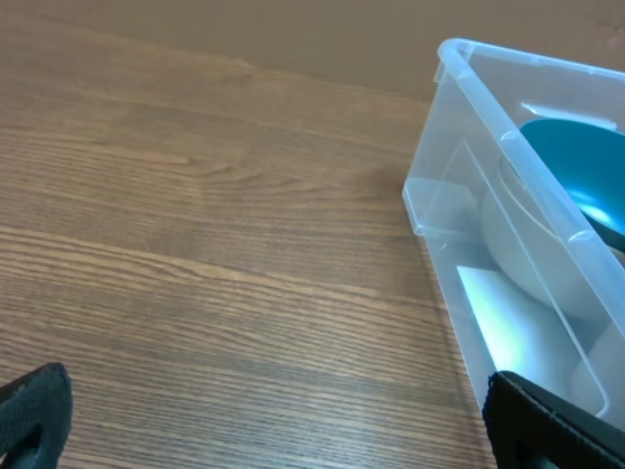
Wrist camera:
Which object lies further away from the lens, pixel (237, 433) or pixel (361, 280)?
[A] pixel (237, 433) [B] pixel (361, 280)
Answer: [B]
From where this photo was taken, how far away is pixel (413, 413)?
[A] 25.2 centimetres [B] 4.6 centimetres [C] 14.3 centimetres [D] 8.1 centimetres
Answer: [A]
Estimate the camera's range to pixel (392, 381).
[A] 56.1 centimetres [B] 26.5 centimetres
Answer: [B]
checking depth order, pixel (315, 379) or pixel (35, 103) nearer the camera?
[A] pixel (35, 103) [B] pixel (315, 379)
Answer: [B]
